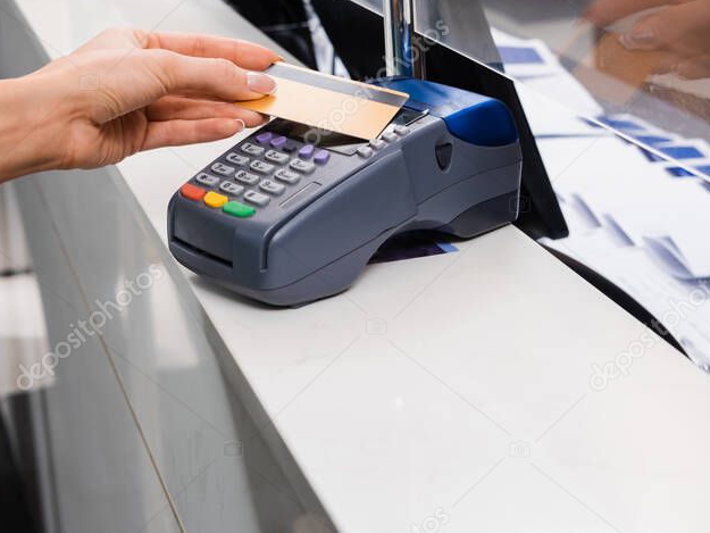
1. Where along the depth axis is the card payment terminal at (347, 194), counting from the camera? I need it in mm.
roughly 775 millimeters
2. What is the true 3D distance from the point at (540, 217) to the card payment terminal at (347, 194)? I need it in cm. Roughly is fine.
roughly 14 centimeters
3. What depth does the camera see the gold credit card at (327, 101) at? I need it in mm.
roughly 830 millimeters
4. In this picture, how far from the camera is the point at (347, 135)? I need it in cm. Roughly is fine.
roughly 82 centimeters
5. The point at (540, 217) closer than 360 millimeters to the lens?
no
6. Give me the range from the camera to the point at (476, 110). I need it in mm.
roughly 817 millimeters
